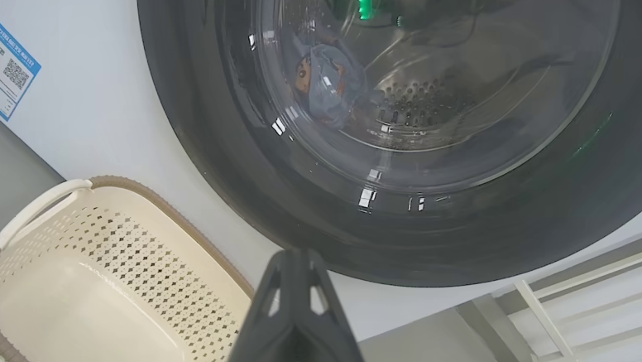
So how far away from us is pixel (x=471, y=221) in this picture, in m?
The depth is 0.405 meters.
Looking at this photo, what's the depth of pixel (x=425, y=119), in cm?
It's about 42.4 centimeters away.
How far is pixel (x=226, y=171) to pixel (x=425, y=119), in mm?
Around 212 millimeters.
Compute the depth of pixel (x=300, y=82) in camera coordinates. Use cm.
The camera is 43.2 centimeters from pixel (x=300, y=82).
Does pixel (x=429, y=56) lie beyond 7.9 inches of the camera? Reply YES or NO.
YES
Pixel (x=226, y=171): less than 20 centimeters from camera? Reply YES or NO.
NO
